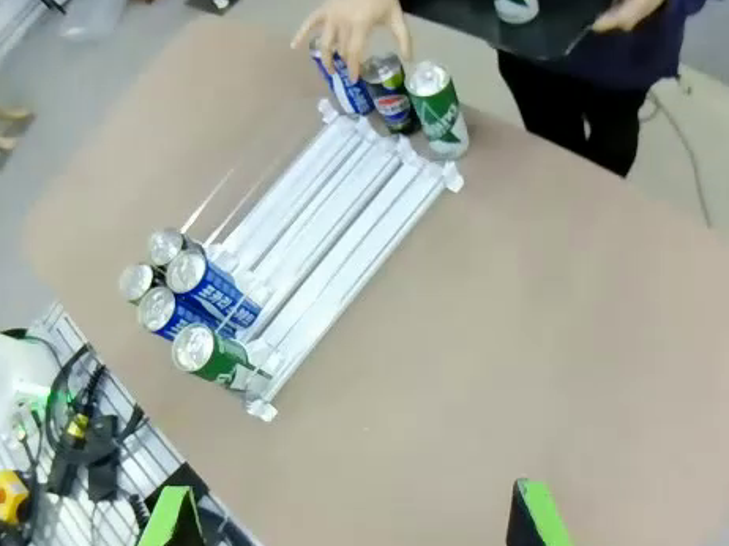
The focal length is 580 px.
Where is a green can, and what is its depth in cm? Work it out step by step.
Position in the image: (205, 355)
Edge pixels: (202, 378), (222, 338)
Span in the image = √((222 − 202)² + (378 − 338)²) = 45 px
Actual span ≈ 4.6 cm
Depth = focal length × actual span / span in the image = 580 × 4.6 / 45 = 59.3 cm
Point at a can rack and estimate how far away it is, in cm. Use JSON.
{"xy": [340, 207], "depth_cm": 73.7}
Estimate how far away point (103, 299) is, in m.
0.843
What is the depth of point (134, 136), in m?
0.956
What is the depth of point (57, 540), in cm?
89.7
